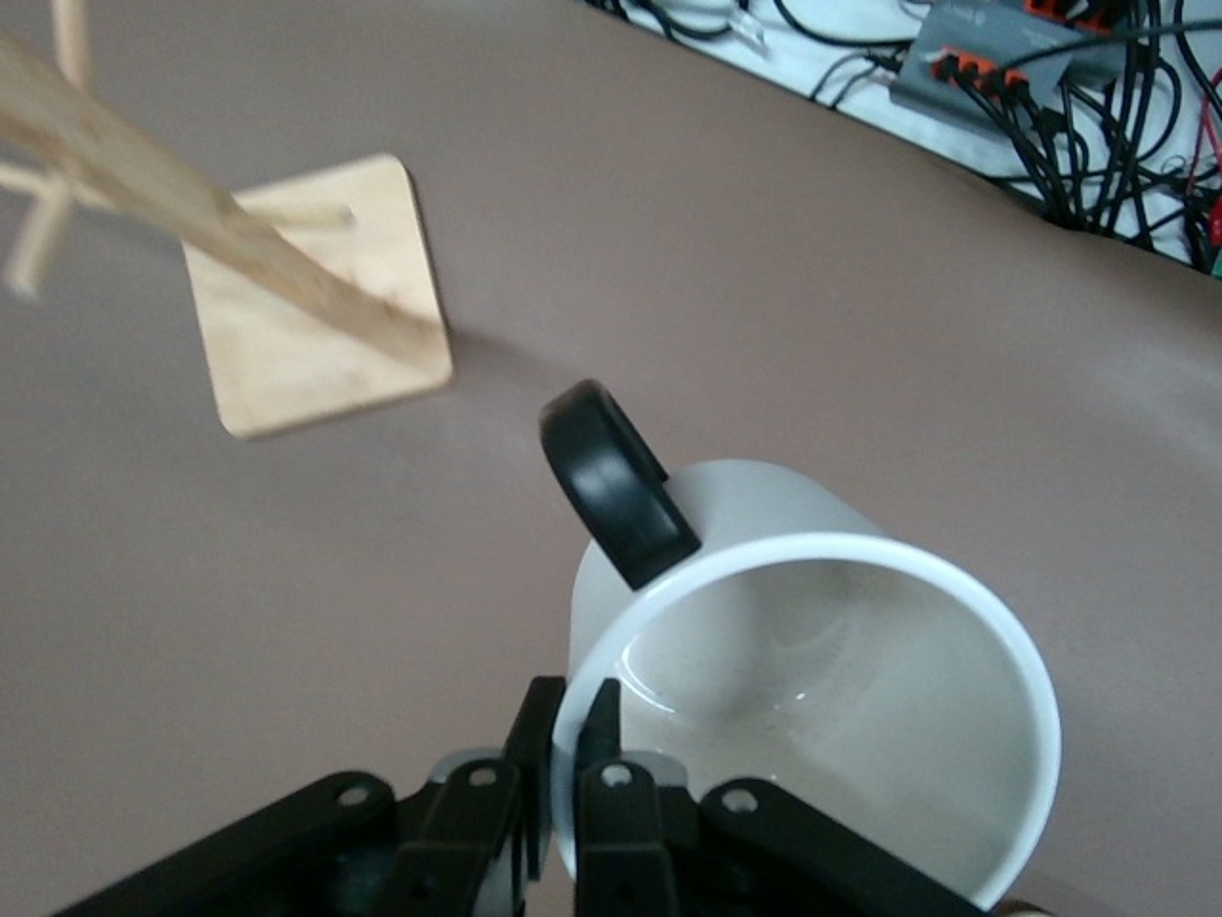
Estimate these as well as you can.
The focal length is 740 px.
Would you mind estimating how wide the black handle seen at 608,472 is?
about 0.016 metres
